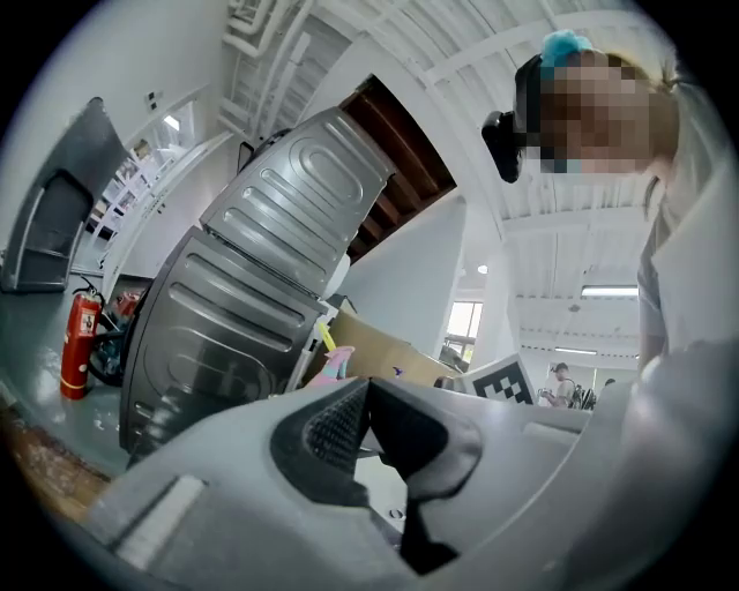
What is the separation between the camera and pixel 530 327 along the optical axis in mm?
3530

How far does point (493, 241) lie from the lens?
5.804ft

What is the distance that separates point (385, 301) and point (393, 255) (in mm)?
590

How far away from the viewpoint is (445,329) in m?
1.16

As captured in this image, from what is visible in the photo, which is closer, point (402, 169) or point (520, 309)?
point (402, 169)

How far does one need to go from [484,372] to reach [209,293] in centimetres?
63.1

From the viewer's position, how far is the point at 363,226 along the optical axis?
1861 millimetres

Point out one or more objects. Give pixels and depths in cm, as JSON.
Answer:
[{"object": "ribbed grey metal cabinet", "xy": [243, 312], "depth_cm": 46.6}]

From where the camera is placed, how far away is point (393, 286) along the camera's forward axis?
1.67 meters

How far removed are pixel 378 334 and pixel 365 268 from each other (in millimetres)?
1606

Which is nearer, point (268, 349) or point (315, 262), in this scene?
point (268, 349)

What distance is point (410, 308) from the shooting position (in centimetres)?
139.0

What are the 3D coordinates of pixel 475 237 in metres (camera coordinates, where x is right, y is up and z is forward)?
(1.273, 0.679, 1.857)

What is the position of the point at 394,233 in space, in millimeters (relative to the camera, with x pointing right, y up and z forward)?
(299, 719, 2015)

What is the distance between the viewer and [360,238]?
82.09 inches

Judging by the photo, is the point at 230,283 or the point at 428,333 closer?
the point at 230,283

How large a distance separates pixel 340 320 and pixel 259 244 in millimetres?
521

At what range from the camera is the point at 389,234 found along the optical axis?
1931 mm
